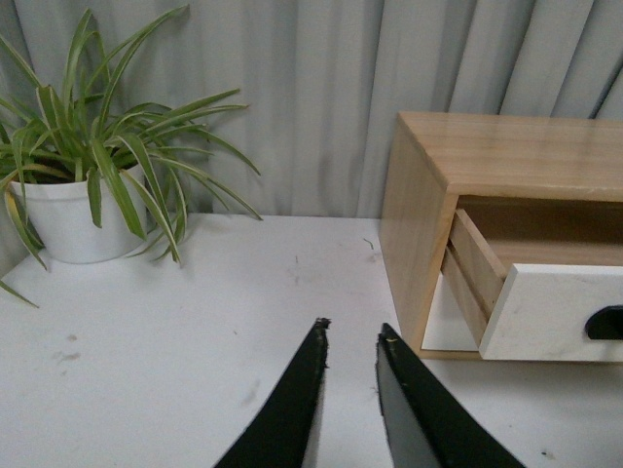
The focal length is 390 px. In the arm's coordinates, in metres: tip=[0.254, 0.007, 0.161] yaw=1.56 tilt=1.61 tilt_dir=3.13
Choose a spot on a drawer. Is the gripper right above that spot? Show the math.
Drawer: at (550, 312)
Going straight down, the gripper lands: below the image
Gap right in the image: about 0.153 m
Gap up in the image: about 0.123 m
Image right, in the arm's axes = (cos(yaw), sin(yaw)) = (cos(1.56), sin(1.56)) = (0.011, 1.000)
Image up, in the arm's axes = (-sin(yaw), cos(yaw)) = (-1.000, 0.011)
Move = gap right * image right + gap up * image up = 0.153 * (0.011, 1.000) + 0.123 * (-1.000, 0.011) = (-0.121, 0.154) m
Target = tip + move = (0.254, 0.007) + (-0.121, 0.154) = (0.133, 0.161) m
Distance to move = sqrt((-0.121)^2 + 0.154^2) = 0.196 m
Lined up (within 0.02 m)? 0.196 >= 0.02, so no
